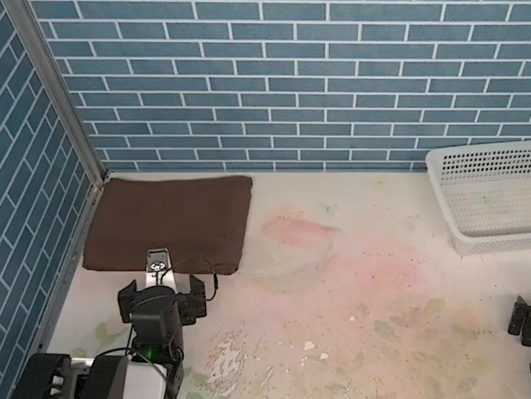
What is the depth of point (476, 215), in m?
1.152
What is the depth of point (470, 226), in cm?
113.1
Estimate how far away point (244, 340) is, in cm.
95.6
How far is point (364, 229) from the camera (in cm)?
112.9
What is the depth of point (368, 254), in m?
1.086
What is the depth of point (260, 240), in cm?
111.1
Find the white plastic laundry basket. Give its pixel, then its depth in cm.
(491, 197), 118.8 cm
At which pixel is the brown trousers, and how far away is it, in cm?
(203, 224), 111.9 cm
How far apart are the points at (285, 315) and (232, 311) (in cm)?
10.7
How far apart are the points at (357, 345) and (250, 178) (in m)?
0.474
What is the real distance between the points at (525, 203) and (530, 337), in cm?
40.2
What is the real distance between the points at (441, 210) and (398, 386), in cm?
35.4
